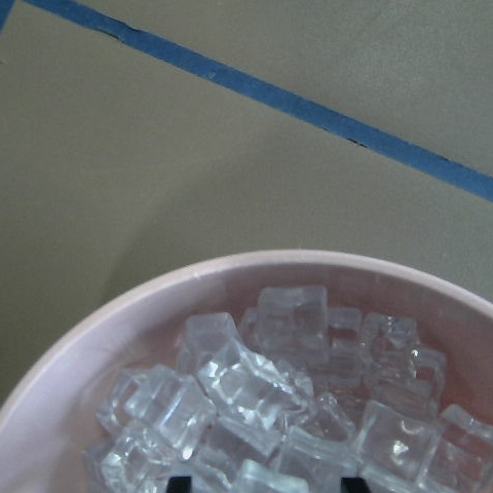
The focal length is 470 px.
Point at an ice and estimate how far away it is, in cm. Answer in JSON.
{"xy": [169, 403], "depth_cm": 16.9}
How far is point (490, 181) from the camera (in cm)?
22.0
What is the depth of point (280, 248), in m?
0.228
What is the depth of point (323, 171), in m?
0.227
